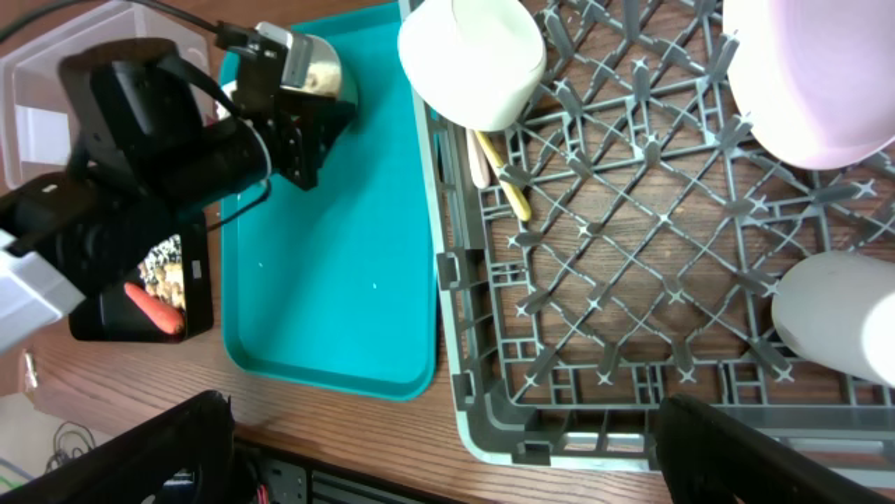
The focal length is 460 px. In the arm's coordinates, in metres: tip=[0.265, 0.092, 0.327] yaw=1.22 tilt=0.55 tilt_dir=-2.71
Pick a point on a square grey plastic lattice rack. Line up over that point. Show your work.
Square grey plastic lattice rack: at (607, 296)
Going straight down, the gripper lands at: (593, 273)
Error right in the picture ≈ 0.012 m
Error up in the picture ≈ -0.019 m
Picture right, in the arm's axes = (cos(yaw), sin(yaw)) = (cos(1.22), sin(1.22)) = (0.344, 0.939)
Picture up, in the arm's axes = (-sin(yaw), cos(yaw)) = (-0.939, 0.344)
Move = error right × picture right + error up × picture up = 0.012 × (0.344, 0.939) + (-0.019) × (-0.939, 0.344) = (0.022, 0.005) m
New position = tip + move = (0.265, 0.092) + (0.022, 0.005) = (0.287, 0.097) m
Distance to move = √(0.022² + 0.005²) = 0.023 m
Lined up before moving (within 0.02 m)? 0.023 ≥ 0.02, so no
